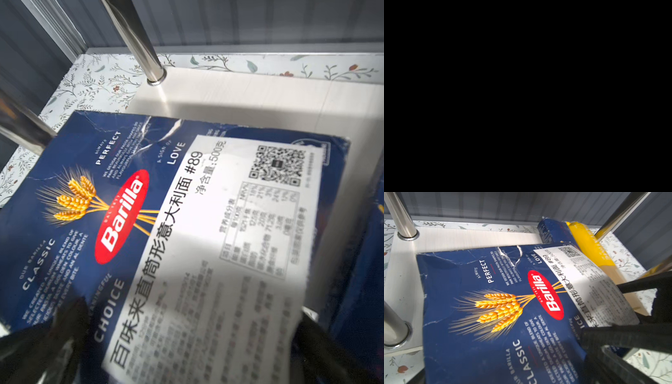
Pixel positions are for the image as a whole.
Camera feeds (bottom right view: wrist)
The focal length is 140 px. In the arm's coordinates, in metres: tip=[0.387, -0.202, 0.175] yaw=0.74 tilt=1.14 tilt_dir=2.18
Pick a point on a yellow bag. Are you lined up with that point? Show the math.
Yellow bag: at (593, 244)
Going straight down, the gripper lands at: (513, 362)
Gap right in the picture ≈ 0.225 m
Gap up in the picture ≈ 0.263 m
Picture right, in the arm's axes = (cos(yaw), sin(yaw)) = (cos(0.74), sin(0.74)) = (0.738, 0.674)
Picture up, in the arm's axes = (-sin(yaw), cos(yaw)) = (-0.674, 0.738)
Move = gap right × picture right + gap up × picture up = 0.225 × (0.738, 0.674) + 0.263 × (-0.674, 0.738) = (-0.011, 0.346) m
New position = tip + move = (0.387, -0.202) + (-0.011, 0.346) = (0.376, 0.144) m
Distance to move = √((-0.011)² + 0.346²) = 0.346 m
Lined up (within 0.02 m)? 0.346 ≥ 0.02, so no
